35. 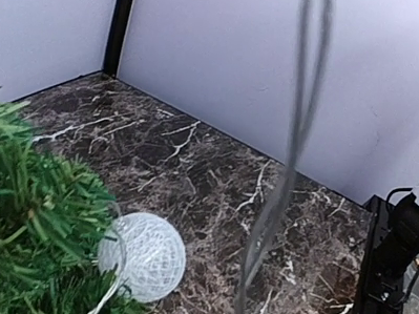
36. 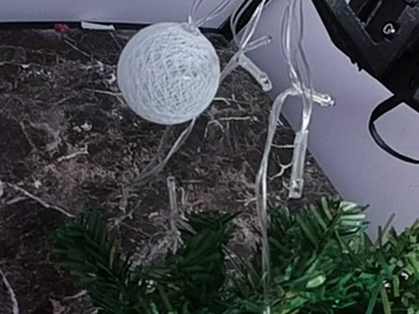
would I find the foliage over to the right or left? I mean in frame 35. left
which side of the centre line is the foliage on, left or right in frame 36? right
